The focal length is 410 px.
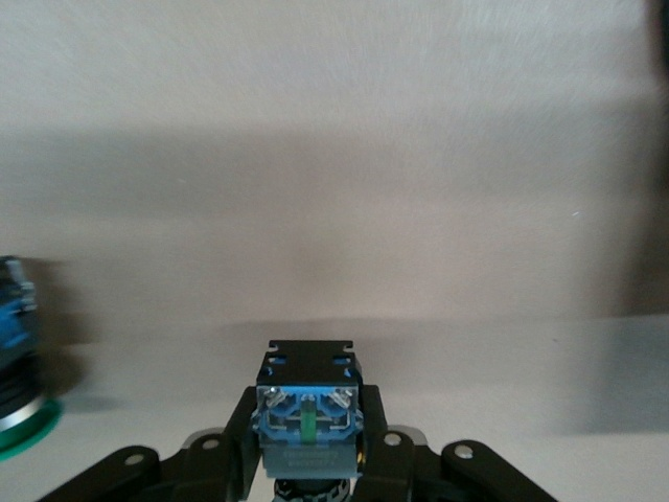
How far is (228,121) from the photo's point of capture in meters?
0.146

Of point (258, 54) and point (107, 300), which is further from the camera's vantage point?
point (107, 300)

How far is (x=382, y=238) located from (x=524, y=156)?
0.205ft

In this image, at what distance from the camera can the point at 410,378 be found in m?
0.191

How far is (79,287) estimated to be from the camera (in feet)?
0.555

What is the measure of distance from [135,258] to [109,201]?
2.5cm

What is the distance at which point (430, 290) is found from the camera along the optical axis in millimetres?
174

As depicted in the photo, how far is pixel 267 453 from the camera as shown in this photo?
0.438ft

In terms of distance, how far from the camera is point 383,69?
0.461 feet

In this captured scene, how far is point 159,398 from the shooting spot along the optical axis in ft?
0.630

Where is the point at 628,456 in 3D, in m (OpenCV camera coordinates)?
(0.156, 0.108, 0.216)

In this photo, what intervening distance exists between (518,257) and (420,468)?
0.098m

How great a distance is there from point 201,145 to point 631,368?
21.9cm

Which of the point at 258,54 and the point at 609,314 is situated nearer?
the point at 258,54

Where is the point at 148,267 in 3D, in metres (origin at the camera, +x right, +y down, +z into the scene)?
(-0.078, 0.005, 0.166)

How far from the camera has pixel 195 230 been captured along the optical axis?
161 mm

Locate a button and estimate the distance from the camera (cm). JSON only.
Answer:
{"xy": [310, 406], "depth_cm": 13.2}

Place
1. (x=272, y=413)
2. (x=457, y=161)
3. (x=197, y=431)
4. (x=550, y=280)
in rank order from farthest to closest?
(x=197, y=431), (x=550, y=280), (x=457, y=161), (x=272, y=413)
